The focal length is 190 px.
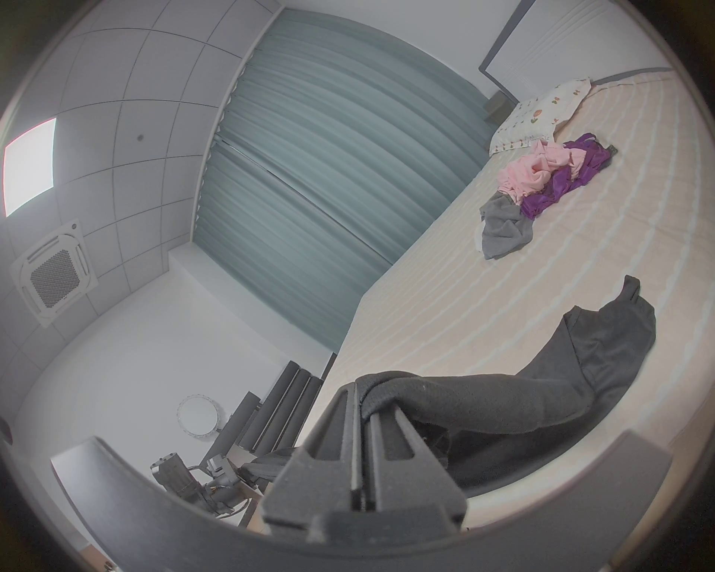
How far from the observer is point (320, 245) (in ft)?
6.43

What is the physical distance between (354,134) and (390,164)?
15.76 inches

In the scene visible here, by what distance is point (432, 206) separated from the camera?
151.2 centimetres

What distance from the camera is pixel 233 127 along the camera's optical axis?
4.877 feet

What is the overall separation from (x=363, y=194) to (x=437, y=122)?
0.87 meters

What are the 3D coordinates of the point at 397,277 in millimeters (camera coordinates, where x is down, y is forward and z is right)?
(-52, 1187, 250)

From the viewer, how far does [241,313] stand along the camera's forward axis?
2.31 meters

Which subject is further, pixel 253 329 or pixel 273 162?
pixel 253 329

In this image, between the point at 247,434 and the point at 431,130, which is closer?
the point at 431,130

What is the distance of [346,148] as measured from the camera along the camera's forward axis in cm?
143.7

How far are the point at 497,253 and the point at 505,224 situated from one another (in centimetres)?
7.9

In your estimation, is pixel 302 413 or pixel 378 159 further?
pixel 302 413

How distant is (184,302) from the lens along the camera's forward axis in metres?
2.14

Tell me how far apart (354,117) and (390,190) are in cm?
70.5

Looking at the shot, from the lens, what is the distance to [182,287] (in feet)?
7.30

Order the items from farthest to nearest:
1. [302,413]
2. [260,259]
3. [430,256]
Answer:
1. [260,259]
2. [302,413]
3. [430,256]

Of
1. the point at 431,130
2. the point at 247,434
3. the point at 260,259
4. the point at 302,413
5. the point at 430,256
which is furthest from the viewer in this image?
the point at 260,259

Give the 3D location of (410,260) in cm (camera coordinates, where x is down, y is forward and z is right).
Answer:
(-16.4, 118.9, 33.8)

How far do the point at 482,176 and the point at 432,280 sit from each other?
80.2 cm

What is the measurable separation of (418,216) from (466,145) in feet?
2.40

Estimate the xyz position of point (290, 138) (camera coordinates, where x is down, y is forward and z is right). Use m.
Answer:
(-1.379, 1.472, -0.623)

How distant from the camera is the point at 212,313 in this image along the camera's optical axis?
230.4 centimetres

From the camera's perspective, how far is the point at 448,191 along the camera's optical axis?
1.42 m
